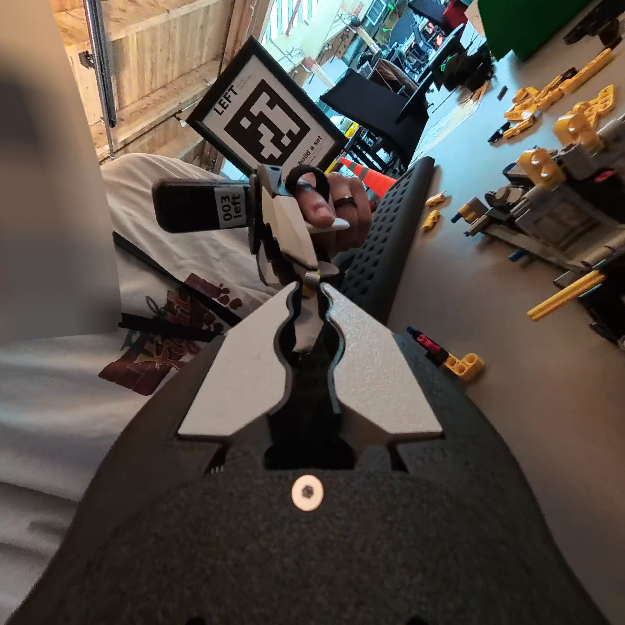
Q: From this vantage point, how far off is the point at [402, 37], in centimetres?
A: 436.5 centimetres
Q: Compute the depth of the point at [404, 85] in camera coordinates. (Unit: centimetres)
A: 275.2 centimetres
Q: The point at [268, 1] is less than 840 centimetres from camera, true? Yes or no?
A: yes
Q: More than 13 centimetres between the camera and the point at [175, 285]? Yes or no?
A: yes
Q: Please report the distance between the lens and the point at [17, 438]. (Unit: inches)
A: 8.4 inches
